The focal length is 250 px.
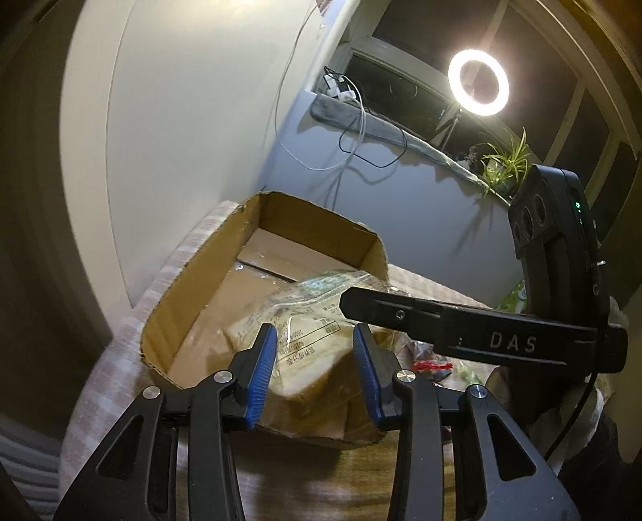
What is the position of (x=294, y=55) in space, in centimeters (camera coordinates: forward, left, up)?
(34.8, 4.2, 41.0)

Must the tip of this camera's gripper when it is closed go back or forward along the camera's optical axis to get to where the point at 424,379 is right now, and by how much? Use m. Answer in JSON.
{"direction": "back", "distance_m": 0.058}

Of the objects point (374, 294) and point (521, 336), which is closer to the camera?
point (521, 336)

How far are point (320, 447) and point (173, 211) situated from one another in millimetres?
269

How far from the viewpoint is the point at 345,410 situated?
19.0 cm

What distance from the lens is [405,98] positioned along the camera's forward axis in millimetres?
1125

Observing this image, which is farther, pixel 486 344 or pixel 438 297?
pixel 438 297

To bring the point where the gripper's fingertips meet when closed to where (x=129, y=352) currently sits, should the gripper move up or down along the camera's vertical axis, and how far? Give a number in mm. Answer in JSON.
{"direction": "down", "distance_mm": 37}

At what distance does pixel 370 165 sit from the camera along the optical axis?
67.8cm

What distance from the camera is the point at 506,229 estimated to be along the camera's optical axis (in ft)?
2.387

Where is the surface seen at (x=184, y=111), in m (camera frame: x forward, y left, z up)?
(0.162, 0.116, 0.137)

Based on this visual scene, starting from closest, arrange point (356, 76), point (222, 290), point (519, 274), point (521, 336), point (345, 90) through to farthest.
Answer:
point (521, 336), point (222, 290), point (345, 90), point (519, 274), point (356, 76)

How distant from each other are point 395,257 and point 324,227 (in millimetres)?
603

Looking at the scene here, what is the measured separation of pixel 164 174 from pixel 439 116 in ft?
5.033

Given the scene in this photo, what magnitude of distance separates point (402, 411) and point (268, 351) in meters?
0.061

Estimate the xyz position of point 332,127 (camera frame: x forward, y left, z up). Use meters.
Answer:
(0.621, -0.045, 0.395)

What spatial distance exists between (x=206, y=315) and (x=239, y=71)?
10.72 inches

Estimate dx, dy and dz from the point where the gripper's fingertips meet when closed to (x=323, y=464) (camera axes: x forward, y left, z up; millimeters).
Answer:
(18, -6, -120)

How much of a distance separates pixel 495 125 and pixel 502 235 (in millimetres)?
939

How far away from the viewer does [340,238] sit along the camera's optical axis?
0.332 m

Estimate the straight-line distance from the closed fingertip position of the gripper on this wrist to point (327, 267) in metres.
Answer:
0.202

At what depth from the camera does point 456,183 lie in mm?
669

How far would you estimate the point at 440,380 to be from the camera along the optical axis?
0.250 meters

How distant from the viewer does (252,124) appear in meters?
0.359

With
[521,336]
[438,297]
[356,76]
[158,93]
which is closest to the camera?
[521,336]

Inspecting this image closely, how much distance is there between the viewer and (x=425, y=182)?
0.684 m

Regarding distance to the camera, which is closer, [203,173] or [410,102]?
[203,173]
